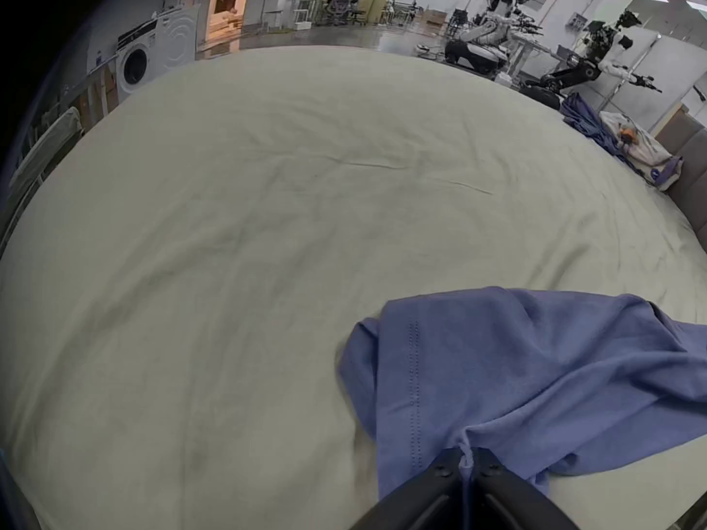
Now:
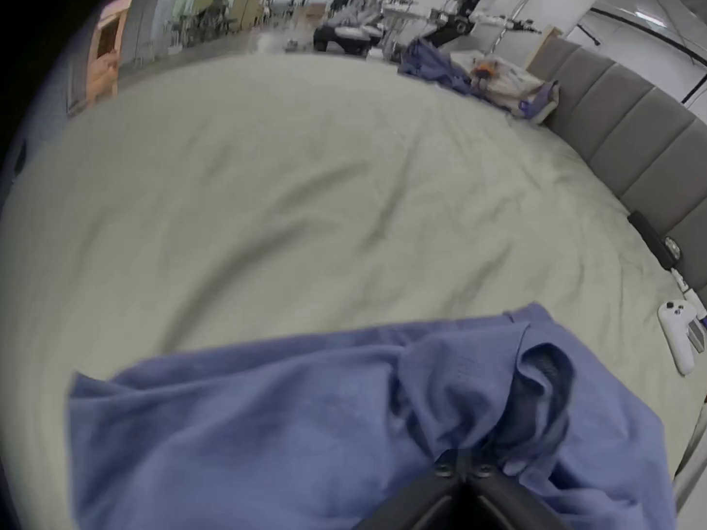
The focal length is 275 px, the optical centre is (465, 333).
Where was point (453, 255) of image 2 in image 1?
[646, 286]
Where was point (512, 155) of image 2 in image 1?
[656, 222]
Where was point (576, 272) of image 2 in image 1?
[693, 315]
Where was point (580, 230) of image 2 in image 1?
[694, 289]
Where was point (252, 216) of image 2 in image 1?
[561, 225]
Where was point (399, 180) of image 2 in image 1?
[615, 230]
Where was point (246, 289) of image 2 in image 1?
[577, 268]
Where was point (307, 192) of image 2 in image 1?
[581, 223]
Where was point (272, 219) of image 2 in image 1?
[573, 233]
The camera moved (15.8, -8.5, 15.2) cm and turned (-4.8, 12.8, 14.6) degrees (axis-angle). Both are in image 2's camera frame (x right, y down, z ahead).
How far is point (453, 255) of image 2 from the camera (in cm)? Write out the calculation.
In image 1: (646, 286)
Lens distortion: too large to triangulate
Estimated depth ≈ 21.5 cm
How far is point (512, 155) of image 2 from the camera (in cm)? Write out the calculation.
In image 1: (656, 222)
Lens distortion: too large to triangulate
Estimated depth ≈ 40.7 cm
